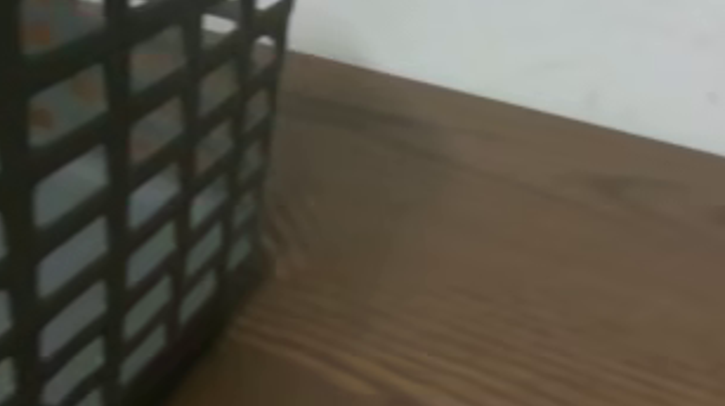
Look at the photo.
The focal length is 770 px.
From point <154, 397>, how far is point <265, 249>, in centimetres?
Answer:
12.5 centimetres.
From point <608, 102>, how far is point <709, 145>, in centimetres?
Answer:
8.5 centimetres.
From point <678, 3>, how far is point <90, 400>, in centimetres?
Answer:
47.5 centimetres.
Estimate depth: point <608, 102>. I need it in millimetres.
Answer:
592 millimetres.
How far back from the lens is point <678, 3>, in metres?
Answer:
0.537 metres.
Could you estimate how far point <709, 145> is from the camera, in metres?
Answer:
0.575 metres.
